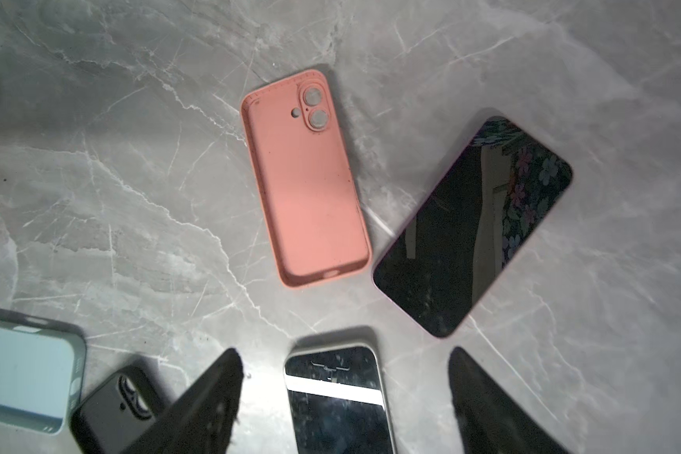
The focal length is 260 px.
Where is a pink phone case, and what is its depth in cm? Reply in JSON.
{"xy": [320, 242], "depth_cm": 20.6}
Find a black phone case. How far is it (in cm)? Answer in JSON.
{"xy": [111, 420], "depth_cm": 21.8}
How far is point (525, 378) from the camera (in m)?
0.187
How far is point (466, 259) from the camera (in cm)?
18.6
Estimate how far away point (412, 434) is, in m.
0.193
